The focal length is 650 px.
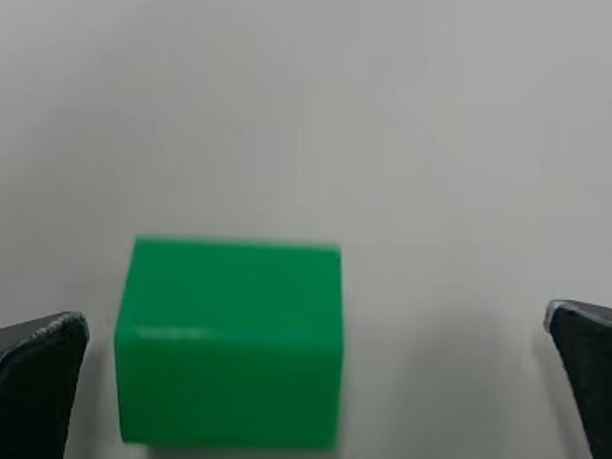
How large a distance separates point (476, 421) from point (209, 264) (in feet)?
0.162

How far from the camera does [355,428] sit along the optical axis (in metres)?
0.099

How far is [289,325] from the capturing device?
8.3 centimetres

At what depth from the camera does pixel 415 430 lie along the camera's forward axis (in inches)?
3.96

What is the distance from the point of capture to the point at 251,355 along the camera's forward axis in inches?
3.20

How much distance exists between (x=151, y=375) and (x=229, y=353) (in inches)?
0.42

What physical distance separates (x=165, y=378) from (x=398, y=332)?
0.141 ft

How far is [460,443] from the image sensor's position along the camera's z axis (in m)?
0.100

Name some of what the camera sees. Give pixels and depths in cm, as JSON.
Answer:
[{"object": "green block", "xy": [231, 338], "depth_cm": 8.1}]

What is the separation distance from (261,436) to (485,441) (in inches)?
1.47

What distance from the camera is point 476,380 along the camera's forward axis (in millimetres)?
106

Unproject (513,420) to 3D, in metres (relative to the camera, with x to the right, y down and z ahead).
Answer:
(0.033, 0.030, 0.103)

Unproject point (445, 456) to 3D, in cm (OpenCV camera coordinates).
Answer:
(2.1, 3.5, 9.9)

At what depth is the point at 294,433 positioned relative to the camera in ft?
0.281

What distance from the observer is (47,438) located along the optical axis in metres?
0.075
